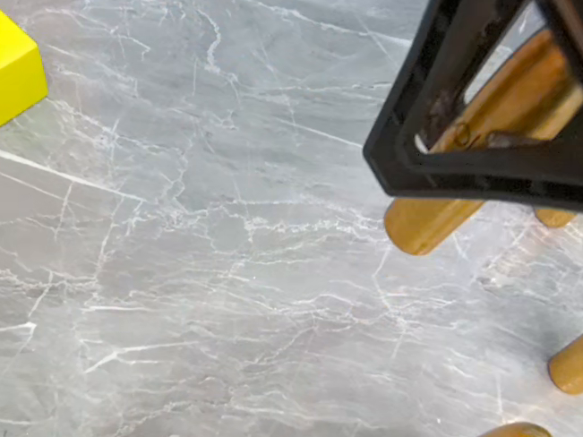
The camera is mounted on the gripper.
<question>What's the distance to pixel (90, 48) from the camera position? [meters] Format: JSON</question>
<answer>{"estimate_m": 0.306}</answer>
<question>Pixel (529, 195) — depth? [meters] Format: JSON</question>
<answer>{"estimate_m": 0.138}</answer>
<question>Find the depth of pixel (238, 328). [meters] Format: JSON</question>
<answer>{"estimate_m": 0.242}</answer>
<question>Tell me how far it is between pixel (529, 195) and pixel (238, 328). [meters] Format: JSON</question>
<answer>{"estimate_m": 0.136}</answer>
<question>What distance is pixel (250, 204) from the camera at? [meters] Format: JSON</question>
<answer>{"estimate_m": 0.274}</answer>
